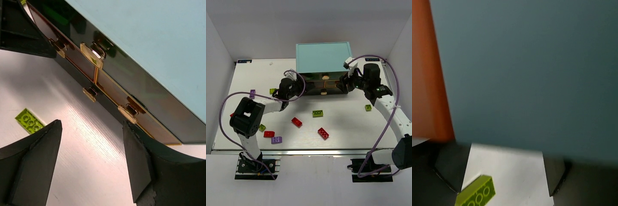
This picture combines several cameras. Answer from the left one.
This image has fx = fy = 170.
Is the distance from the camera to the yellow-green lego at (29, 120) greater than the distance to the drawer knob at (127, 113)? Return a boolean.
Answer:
True
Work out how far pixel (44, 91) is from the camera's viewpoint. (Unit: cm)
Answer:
39.2
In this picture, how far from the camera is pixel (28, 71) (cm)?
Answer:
40.2
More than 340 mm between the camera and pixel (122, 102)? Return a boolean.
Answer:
False
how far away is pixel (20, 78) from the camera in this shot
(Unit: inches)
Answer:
15.6
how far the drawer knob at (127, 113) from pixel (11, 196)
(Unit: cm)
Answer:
20.2
